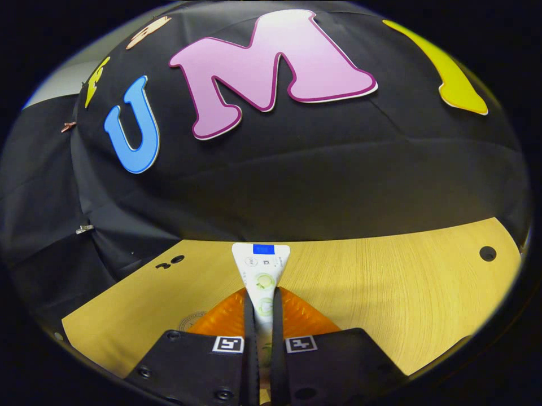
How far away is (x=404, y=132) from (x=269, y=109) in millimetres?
230

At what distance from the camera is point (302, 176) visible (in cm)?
32.6

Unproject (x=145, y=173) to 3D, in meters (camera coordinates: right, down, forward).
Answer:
(-0.382, -0.105, 0.459)

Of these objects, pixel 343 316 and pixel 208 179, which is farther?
pixel 208 179

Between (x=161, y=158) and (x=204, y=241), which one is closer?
(x=161, y=158)

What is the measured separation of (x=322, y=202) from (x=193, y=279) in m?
0.38

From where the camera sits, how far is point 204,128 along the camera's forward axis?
0.32 metres

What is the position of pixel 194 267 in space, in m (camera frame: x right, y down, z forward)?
(-0.218, 0.211, 0.461)

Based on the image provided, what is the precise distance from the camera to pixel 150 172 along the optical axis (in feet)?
1.47

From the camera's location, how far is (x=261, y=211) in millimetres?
411

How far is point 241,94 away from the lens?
26.2cm

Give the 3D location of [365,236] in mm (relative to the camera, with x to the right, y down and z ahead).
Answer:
(210, 82, 359)

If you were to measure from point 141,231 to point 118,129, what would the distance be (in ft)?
1.69

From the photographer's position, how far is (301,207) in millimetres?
368

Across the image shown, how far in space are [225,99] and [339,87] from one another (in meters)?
0.20

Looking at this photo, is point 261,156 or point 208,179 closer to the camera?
point 261,156

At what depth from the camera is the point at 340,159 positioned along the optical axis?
28.3 cm

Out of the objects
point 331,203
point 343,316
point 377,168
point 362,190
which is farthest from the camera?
point 331,203

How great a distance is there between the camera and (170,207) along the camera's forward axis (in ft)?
1.71

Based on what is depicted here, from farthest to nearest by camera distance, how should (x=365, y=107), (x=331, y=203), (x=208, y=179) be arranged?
(x=208, y=179) → (x=331, y=203) → (x=365, y=107)

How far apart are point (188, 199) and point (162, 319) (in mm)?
360

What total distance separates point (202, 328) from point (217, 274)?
363 mm

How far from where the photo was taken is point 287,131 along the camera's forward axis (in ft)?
0.93
